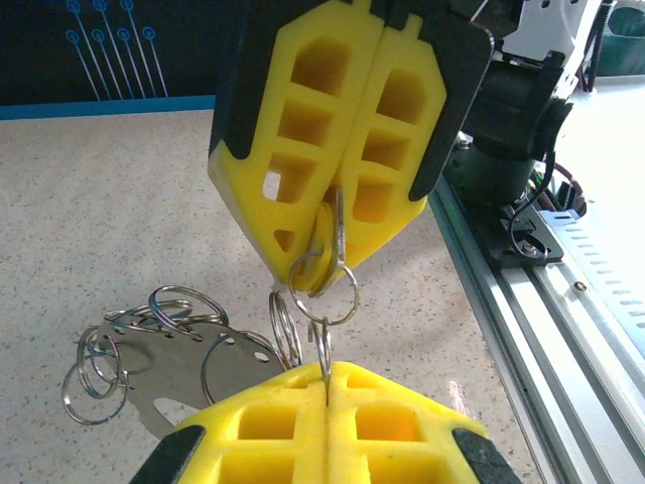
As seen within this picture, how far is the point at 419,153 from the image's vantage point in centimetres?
9.0

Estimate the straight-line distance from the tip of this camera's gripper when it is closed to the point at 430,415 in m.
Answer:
0.032

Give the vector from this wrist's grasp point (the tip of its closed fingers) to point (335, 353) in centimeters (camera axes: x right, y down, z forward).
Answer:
(0.8, 5.0, 20.4)

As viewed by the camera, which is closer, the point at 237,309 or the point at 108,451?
the point at 108,451

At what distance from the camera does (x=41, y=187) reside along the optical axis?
45.7 centimetres

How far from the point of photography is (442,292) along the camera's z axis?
0.335 metres

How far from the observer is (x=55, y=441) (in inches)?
10.06

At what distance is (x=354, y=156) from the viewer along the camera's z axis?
3.37 inches

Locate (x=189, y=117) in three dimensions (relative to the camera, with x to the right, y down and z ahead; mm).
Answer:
(-193, -180, 569)

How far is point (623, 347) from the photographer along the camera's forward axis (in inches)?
11.55

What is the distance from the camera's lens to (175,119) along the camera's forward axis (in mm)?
567

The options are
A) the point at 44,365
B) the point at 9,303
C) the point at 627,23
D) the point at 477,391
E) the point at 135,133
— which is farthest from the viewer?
the point at 627,23

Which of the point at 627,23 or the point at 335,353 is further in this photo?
the point at 627,23

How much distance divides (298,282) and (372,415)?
0.036 metres

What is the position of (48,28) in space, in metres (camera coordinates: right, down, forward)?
(-0.394, -0.306, 0.559)

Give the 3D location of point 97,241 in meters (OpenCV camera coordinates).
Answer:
(-0.225, 0.000, 0.389)

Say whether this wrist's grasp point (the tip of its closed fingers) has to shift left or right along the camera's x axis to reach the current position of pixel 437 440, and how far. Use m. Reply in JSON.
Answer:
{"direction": "right", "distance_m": 0.017}

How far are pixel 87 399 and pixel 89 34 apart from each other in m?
0.537

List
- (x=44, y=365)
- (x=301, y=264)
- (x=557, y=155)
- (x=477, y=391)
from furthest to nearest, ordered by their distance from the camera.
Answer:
(x=557, y=155) → (x=44, y=365) → (x=477, y=391) → (x=301, y=264)

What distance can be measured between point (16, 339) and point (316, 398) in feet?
1.132

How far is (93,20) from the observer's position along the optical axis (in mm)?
556

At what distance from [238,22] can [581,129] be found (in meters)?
0.595

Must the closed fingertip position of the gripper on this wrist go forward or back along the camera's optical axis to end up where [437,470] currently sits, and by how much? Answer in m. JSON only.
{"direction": "back", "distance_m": 0.036}

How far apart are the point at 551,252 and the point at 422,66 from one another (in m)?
0.335

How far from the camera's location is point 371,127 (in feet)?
0.275

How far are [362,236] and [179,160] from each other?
448mm

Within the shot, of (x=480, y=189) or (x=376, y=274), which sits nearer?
(x=376, y=274)
